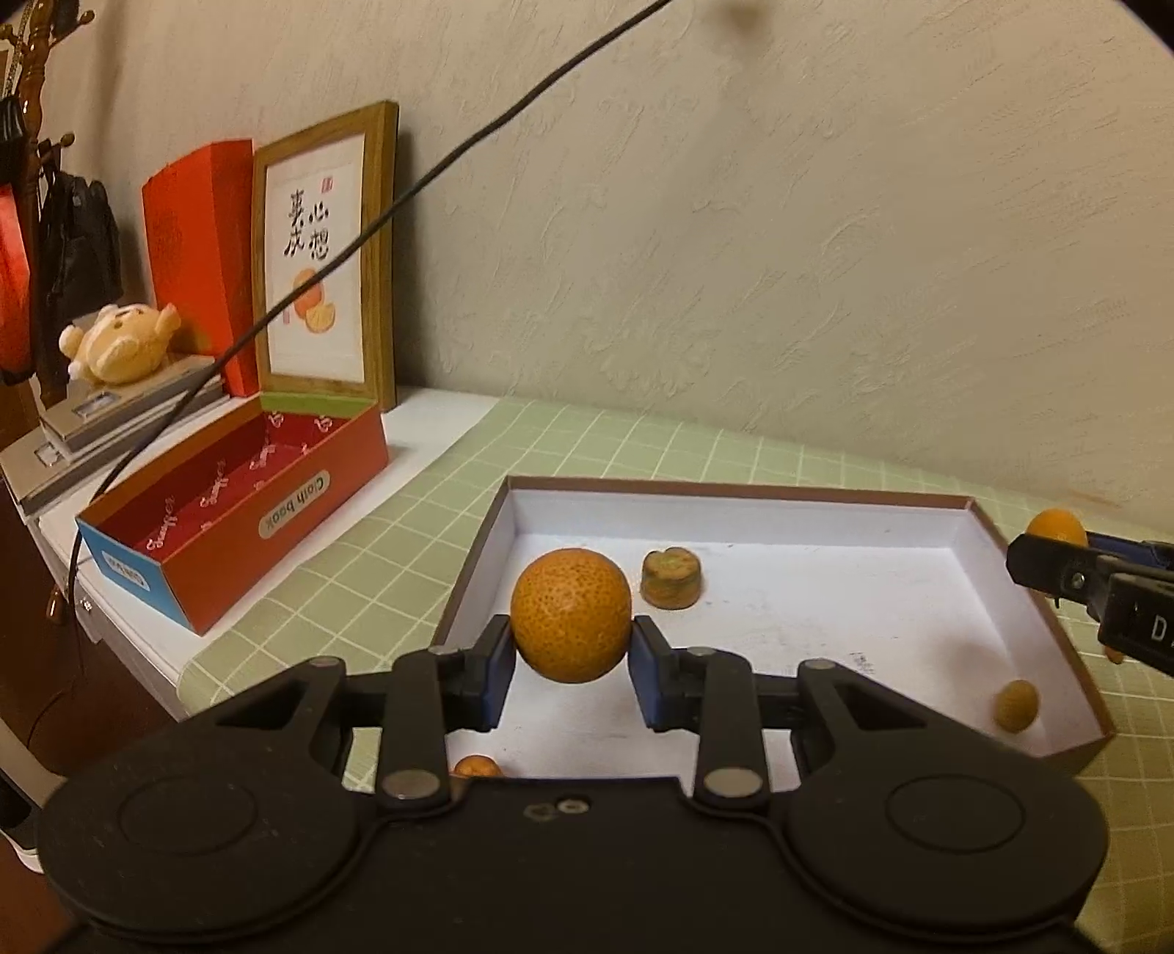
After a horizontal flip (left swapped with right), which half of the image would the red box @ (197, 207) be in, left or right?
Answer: right
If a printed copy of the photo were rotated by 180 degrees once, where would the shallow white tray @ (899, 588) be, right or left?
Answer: left
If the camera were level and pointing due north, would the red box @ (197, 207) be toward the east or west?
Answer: west
